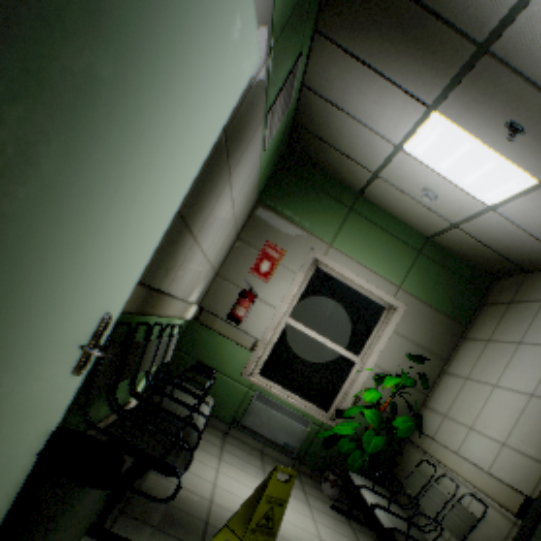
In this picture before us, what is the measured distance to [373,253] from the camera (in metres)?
7.66

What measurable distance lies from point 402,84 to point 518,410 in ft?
9.17

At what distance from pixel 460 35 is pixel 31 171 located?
3165mm

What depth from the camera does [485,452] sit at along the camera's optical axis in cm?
519

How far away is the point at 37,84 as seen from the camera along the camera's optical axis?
44.5 inches

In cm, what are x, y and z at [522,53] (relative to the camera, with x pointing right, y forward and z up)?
(139, 354, 115)

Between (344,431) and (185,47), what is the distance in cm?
556

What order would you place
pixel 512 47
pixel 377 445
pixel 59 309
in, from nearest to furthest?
pixel 59 309
pixel 512 47
pixel 377 445

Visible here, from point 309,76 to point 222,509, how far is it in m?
3.54

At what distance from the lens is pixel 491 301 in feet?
24.1

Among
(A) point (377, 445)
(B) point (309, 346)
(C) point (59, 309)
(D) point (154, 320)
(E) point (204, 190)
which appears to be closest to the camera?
(C) point (59, 309)

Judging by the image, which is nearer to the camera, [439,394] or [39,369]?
[39,369]

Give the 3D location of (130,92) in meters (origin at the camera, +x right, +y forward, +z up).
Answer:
(-0.28, 1.46, 0.36)

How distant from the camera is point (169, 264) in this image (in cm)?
411

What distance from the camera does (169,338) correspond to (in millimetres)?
5568

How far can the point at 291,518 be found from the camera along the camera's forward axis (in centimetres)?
505

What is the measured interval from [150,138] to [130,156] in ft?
0.29

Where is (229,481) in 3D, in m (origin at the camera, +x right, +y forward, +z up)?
(-0.36, 5.23, -1.85)

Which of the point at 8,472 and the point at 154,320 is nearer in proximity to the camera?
the point at 8,472

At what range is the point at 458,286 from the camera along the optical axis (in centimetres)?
765

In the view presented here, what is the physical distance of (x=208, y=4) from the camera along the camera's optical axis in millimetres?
1624

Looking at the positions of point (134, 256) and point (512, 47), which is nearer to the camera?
point (134, 256)

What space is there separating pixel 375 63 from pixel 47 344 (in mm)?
3605
